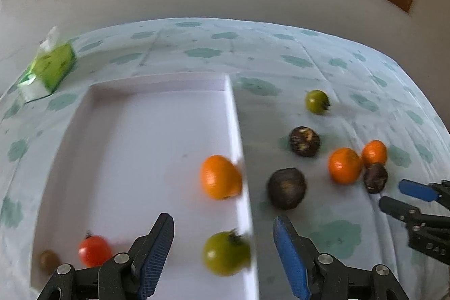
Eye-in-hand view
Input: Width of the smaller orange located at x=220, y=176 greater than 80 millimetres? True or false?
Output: false
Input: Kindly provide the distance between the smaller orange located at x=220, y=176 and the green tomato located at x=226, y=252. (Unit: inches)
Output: 2.5 inches
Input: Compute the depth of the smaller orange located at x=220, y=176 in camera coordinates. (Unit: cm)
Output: 17.6 centimetres
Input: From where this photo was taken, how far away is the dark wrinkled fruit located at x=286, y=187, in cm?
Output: 18.5 centimetres
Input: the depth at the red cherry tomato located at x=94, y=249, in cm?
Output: 13.5 centimetres
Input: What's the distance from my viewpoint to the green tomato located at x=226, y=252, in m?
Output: 0.140 metres
